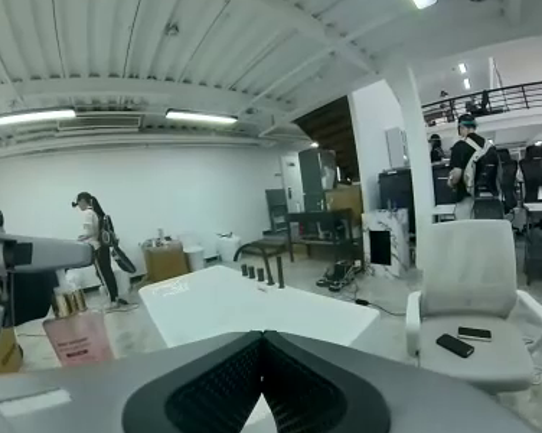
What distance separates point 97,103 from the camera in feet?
7.889

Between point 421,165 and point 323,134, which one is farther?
point 323,134

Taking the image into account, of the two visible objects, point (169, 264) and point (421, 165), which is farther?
point (169, 264)

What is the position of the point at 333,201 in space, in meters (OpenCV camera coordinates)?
(0.977, -0.240, 3.328)

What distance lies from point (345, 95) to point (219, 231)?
347.6 centimetres

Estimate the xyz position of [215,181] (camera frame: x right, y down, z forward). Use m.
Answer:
(-1.158, -0.746, 4.454)

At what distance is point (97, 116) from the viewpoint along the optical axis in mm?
2439

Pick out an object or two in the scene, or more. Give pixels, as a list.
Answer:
- office chair (470, 299)

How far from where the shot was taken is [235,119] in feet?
10.794

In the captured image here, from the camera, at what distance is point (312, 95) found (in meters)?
3.264

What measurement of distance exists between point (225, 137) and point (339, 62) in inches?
98.80

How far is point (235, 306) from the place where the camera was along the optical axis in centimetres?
108.0

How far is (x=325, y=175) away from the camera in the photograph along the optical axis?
149.23 inches

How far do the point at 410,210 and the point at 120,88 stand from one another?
13.123 ft

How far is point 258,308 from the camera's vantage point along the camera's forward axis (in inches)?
40.64

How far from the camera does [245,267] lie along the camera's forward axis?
1.529 meters

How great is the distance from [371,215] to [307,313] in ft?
6.283

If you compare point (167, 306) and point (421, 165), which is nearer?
point (167, 306)
